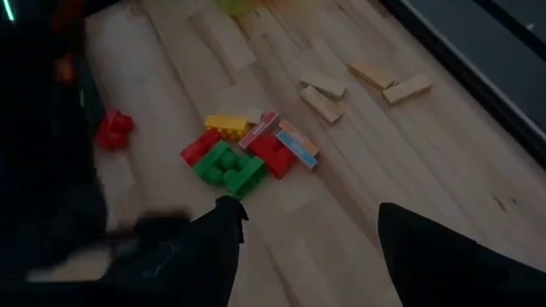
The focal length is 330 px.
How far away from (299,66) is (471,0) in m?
1.555

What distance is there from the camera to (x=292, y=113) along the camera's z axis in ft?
1.773

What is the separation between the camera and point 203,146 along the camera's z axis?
502 millimetres

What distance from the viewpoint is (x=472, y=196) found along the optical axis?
0.447 meters

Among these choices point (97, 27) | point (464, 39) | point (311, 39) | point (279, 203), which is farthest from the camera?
point (464, 39)

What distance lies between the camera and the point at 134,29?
670 mm

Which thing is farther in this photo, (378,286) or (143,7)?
(143,7)

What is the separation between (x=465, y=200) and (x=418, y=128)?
0.123 metres

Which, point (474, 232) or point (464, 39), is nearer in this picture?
point (474, 232)

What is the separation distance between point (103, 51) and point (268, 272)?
529 mm

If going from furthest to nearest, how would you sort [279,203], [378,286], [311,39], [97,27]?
1. [97,27]
2. [311,39]
3. [279,203]
4. [378,286]

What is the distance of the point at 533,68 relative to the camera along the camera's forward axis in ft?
4.729

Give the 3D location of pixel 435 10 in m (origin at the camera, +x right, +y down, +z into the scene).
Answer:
(0.813, -0.715, 1.643)

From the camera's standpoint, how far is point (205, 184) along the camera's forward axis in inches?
20.10

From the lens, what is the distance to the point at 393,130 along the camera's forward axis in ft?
1.651

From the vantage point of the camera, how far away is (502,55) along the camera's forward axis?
148.7cm

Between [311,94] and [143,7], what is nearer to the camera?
[311,94]

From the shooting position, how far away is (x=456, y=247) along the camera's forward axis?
0.072 m

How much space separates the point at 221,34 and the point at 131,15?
0.208m

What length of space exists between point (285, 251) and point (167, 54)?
424mm

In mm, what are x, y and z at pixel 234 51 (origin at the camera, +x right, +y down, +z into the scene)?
(-70, -185, 610)

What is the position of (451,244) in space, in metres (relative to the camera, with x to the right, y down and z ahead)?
(0.041, 0.021, 0.074)

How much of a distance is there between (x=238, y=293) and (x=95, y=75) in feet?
1.585
